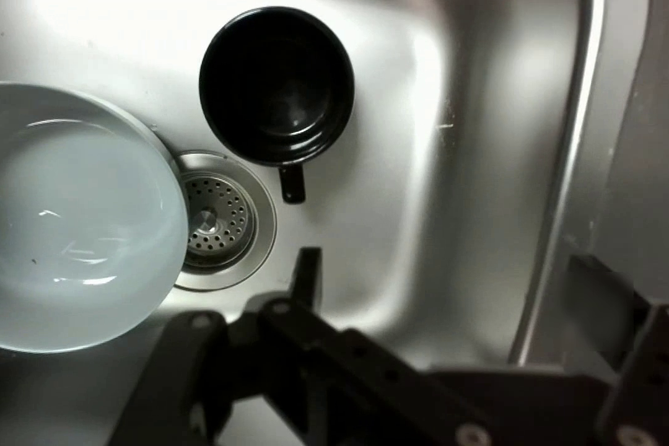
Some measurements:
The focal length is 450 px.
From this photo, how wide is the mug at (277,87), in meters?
It's about 0.087 m across.
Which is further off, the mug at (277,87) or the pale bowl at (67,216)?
That would be the pale bowl.
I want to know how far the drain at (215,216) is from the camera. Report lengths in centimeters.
37.4 cm from the camera.
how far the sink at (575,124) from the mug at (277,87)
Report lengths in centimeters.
I get 17.7 cm.
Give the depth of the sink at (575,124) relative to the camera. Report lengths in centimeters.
The depth is 25.5 cm.
